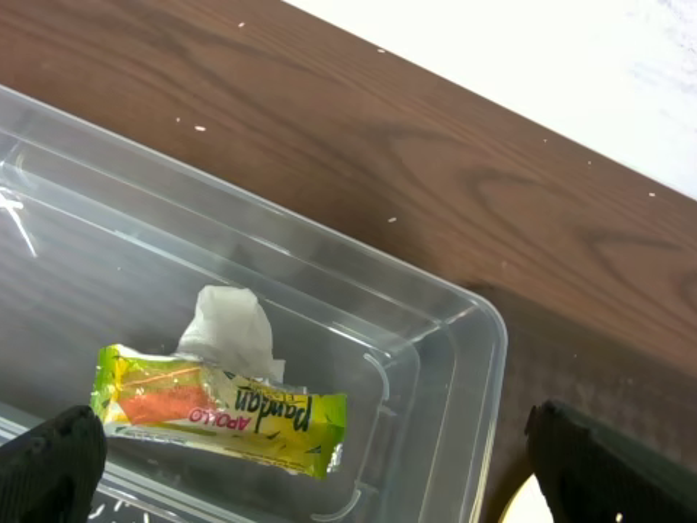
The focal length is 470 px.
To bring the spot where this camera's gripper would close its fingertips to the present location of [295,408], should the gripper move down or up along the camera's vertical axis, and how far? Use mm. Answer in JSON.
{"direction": "down", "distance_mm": 44}

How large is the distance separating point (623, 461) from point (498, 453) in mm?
267

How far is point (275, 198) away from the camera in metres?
0.348

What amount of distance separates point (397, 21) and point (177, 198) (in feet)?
0.959

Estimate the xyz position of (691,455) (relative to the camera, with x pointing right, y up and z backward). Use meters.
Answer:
(0.246, -0.140, -0.354)

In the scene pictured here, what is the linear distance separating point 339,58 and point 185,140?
16.8 centimetres

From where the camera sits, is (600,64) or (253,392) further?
(600,64)

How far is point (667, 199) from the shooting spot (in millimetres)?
469

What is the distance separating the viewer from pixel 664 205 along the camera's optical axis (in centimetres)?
46.4

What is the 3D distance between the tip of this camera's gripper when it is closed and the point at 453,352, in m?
0.174

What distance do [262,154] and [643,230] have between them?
34.6cm

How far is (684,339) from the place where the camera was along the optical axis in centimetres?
40.0

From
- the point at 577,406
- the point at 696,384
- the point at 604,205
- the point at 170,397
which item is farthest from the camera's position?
the point at 604,205

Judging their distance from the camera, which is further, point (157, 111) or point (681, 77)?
point (681, 77)

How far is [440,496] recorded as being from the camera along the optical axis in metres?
0.208

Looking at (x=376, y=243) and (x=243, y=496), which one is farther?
(x=376, y=243)

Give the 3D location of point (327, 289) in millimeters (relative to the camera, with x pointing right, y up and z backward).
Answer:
(-13, -17, -282)

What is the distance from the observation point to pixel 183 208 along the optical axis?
0.814 ft

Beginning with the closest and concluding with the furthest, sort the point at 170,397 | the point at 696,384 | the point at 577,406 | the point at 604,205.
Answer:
the point at 170,397 < the point at 577,406 < the point at 696,384 < the point at 604,205

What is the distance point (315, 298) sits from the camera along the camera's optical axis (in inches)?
11.95

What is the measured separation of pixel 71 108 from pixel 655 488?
393mm

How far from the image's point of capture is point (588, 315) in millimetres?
383

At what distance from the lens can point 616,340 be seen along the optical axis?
0.380 metres

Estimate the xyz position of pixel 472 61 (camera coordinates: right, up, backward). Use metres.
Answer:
(0.112, 0.181, -0.436)

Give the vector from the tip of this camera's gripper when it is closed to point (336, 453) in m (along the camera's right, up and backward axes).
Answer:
(0.001, -0.068, -0.154)

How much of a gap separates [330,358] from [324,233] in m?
0.107

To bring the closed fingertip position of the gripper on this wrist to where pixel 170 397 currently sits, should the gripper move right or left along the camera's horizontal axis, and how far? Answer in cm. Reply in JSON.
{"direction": "left", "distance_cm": 8.6}
